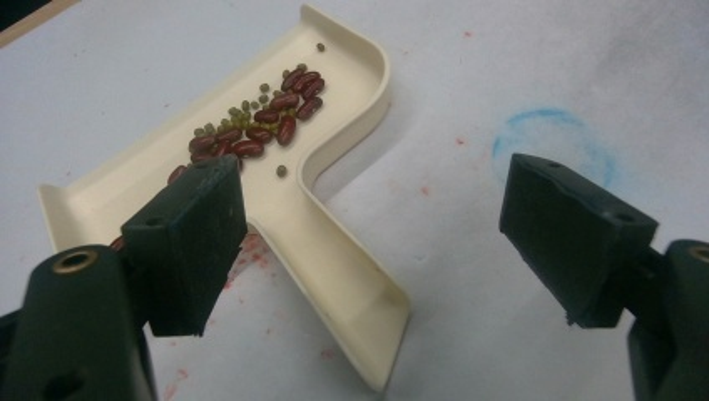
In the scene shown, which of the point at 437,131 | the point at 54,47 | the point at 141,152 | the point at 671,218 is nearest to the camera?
the point at 671,218

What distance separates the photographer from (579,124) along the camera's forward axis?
154 mm

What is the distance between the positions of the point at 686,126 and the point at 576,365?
0.349ft

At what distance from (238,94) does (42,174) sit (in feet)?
0.422

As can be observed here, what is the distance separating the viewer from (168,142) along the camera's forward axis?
20.4cm

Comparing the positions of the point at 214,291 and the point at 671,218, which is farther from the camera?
the point at 671,218

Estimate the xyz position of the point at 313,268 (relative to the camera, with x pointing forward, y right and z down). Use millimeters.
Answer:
(148, -17, 27)

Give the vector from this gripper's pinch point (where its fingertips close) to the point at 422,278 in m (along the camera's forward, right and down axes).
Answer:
(0.029, 0.021, 0.034)

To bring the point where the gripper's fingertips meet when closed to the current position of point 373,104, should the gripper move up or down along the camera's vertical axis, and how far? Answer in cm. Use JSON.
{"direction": "up", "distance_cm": 3.9}

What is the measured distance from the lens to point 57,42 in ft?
0.958

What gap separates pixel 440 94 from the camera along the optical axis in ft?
0.584

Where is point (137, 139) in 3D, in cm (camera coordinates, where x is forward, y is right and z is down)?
(21.0, -12.6, -3.6)

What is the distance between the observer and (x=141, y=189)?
19.1cm

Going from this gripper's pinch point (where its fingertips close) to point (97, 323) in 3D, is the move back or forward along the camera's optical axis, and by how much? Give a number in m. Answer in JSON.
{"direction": "back", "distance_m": 0.052}

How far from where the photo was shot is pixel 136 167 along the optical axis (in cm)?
20.0

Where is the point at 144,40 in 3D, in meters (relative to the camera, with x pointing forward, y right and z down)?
(0.264, -0.154, -0.117)

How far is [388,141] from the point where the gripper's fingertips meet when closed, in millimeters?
69

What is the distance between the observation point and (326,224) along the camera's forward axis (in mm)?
157

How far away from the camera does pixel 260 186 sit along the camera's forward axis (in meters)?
0.175

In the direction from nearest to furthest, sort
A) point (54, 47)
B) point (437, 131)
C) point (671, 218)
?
point (671, 218) < point (437, 131) < point (54, 47)

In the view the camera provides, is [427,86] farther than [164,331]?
Yes

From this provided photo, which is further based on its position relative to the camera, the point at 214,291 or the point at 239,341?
the point at 239,341

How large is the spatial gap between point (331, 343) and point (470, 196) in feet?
0.260

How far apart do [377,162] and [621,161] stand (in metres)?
0.098

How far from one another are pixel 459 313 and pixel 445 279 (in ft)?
0.042

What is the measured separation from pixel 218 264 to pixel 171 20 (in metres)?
0.256

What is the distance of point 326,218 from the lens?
6.21 inches
